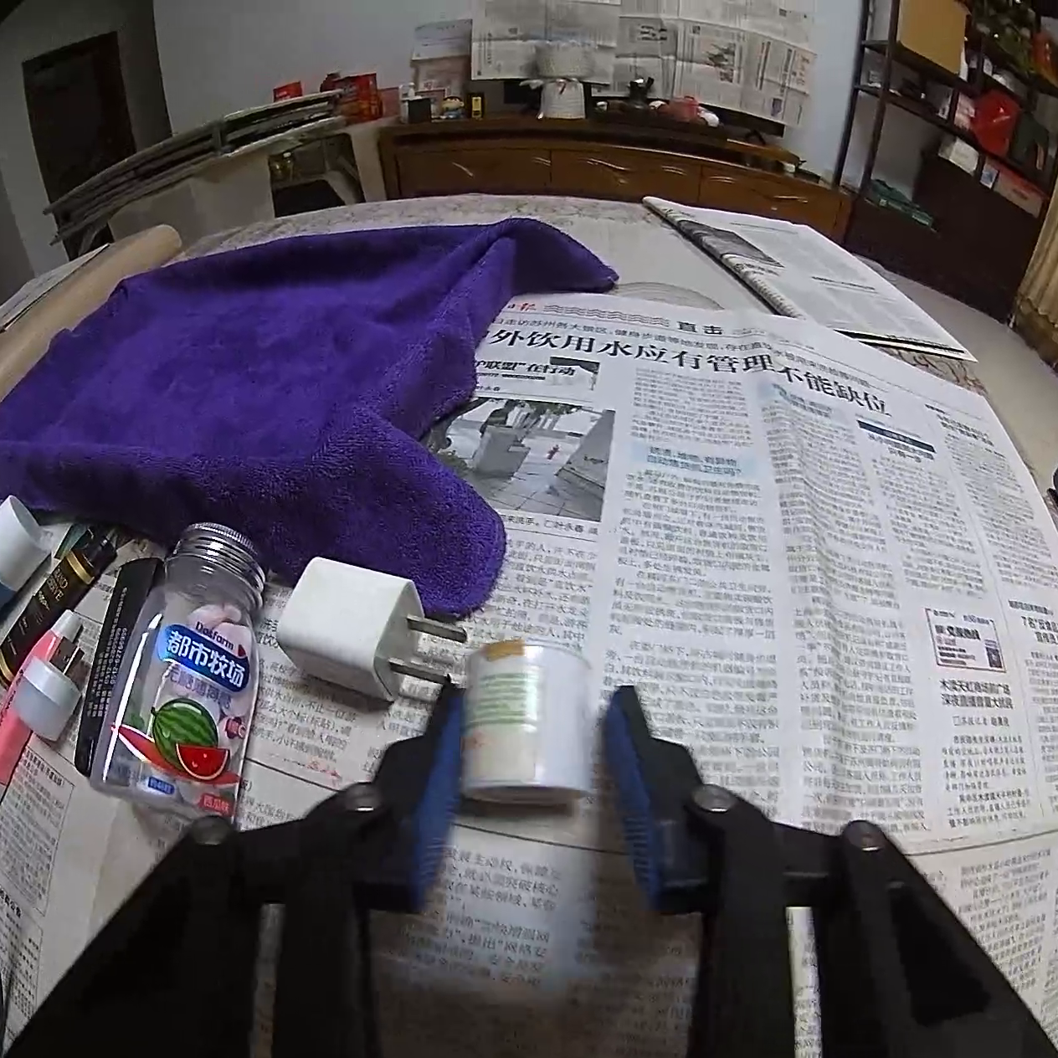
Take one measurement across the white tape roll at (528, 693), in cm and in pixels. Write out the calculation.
Physical span ≈ 2.9 cm
Edge pixels: (465, 719), (595, 726)
Span in pixels = sqrt((595 - 465)^2 + (726 - 719)^2) = 130 px
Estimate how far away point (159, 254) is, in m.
0.393
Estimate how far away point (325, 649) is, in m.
0.112
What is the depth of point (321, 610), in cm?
11.6
